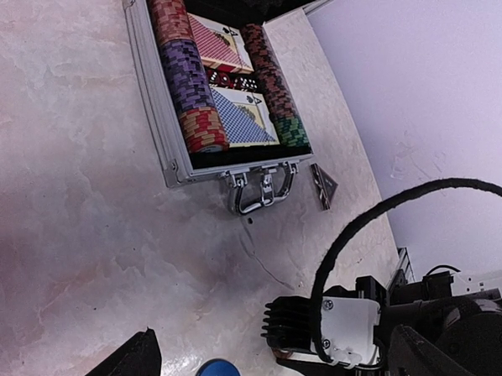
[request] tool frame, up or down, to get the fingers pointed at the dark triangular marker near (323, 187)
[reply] down
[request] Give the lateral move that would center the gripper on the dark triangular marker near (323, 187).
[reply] 3.1 inches right
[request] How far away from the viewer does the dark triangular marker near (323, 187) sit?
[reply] about 16.6 inches
